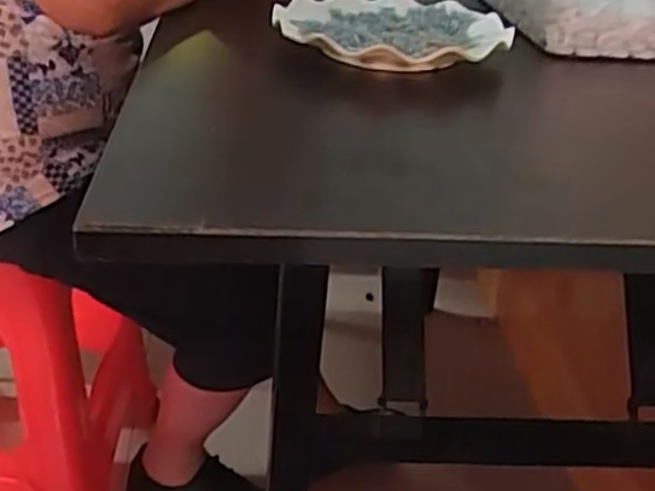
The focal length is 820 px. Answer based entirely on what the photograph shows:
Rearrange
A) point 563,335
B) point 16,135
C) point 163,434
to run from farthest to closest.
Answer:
point 563,335 > point 163,434 > point 16,135

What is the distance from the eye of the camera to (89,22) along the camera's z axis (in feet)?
2.271

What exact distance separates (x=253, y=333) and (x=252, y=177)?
10.50 inches

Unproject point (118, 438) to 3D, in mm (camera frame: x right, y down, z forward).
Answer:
(-341, 315, 1333)

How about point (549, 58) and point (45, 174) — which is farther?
point (45, 174)

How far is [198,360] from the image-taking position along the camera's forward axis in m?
0.943

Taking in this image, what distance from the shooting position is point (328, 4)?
0.708 m

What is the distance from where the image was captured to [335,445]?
115.5 cm

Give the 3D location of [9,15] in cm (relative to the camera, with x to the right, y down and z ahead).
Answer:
(-29.5, -21.4, 74.3)

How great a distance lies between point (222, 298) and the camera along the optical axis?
2.757 ft

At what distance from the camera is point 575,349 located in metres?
1.647

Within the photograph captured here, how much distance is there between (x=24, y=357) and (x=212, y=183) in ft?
1.321

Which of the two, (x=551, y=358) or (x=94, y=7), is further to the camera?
(x=551, y=358)

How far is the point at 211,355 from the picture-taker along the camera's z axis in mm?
925

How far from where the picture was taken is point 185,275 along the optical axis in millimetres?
816

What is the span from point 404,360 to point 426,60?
0.708 feet

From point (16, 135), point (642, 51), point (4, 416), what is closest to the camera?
point (642, 51)

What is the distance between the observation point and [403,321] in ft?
1.924

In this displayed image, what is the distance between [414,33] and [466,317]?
1107 mm

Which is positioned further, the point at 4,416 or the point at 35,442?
the point at 4,416

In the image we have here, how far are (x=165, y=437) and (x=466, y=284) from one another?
0.814 meters

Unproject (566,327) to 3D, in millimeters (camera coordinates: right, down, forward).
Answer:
(468, 161, 1653)

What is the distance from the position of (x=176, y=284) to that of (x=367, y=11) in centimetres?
32.8
